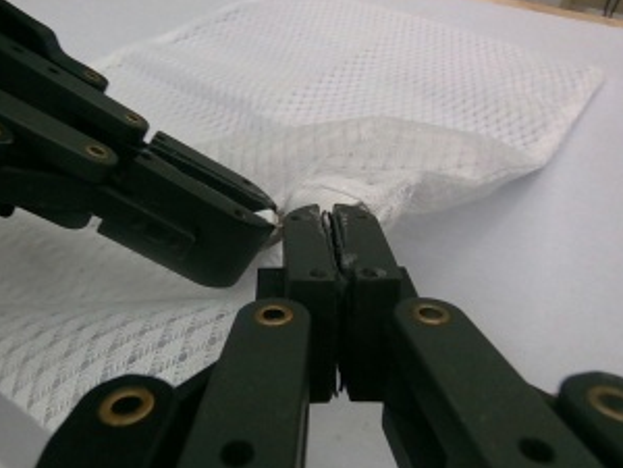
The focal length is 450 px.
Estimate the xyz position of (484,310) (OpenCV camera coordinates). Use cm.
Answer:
(7.0, 3.1, 18.3)

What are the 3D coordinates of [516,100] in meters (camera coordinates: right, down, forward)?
(0.131, -0.085, 0.290)

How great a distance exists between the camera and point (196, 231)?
12.7 centimetres

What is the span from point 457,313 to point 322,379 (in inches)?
1.08

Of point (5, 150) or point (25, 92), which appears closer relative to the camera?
point (5, 150)

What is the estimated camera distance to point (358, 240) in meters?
0.096

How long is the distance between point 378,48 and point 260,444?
0.344 meters

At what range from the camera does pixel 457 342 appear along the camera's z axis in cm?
6.7

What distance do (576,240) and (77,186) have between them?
0.670 ft

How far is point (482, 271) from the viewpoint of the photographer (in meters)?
0.197

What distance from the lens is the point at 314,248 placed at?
94mm

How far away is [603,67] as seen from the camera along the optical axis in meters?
0.318

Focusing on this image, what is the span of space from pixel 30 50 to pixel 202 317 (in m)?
0.105

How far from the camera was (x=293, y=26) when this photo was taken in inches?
15.06

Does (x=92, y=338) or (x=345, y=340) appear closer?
(x=345, y=340)

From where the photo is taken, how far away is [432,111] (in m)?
0.284

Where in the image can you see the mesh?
[401,96]

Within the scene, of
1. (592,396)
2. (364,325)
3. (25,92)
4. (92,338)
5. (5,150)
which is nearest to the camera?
(592,396)
